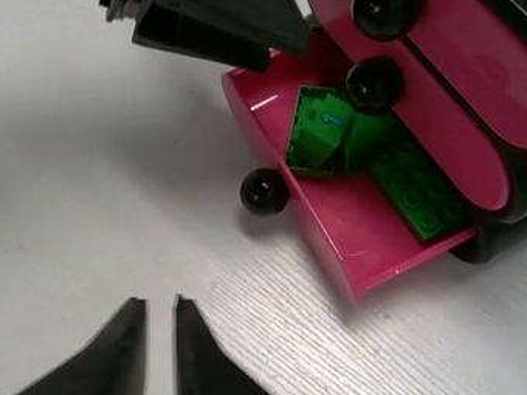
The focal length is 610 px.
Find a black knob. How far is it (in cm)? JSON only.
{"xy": [388, 3], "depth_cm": 26.2}
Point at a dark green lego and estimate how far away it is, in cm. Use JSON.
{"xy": [419, 189], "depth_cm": 36.7}
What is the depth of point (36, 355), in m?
0.395
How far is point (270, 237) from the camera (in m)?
0.399
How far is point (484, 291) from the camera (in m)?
0.362
